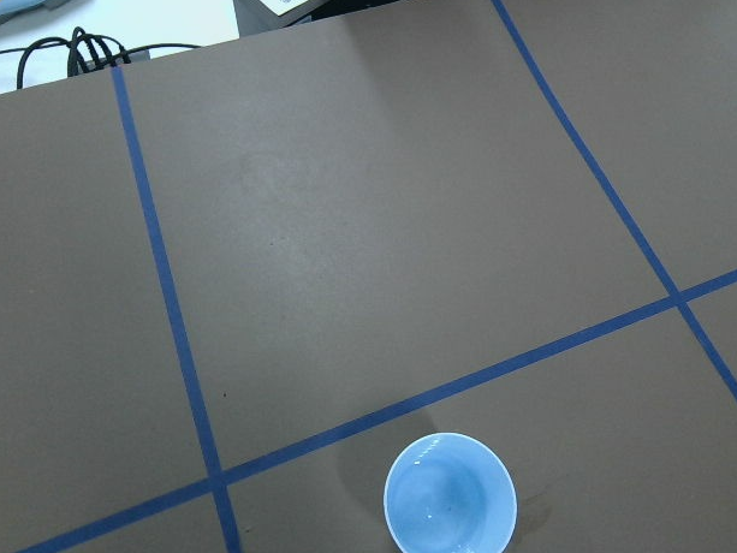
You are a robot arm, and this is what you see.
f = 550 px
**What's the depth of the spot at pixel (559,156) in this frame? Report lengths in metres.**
Depth: 0.529 metres.

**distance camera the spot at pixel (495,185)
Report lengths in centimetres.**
Somewhere near 51.1 centimetres.

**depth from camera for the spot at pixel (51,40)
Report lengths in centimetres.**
I'd say 63.1 centimetres.

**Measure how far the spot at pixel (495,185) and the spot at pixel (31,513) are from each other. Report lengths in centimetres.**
They're about 44.4 centimetres apart.

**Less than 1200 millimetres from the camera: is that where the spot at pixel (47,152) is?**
yes

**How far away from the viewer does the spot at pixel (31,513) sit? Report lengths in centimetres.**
37.8 centimetres or so.

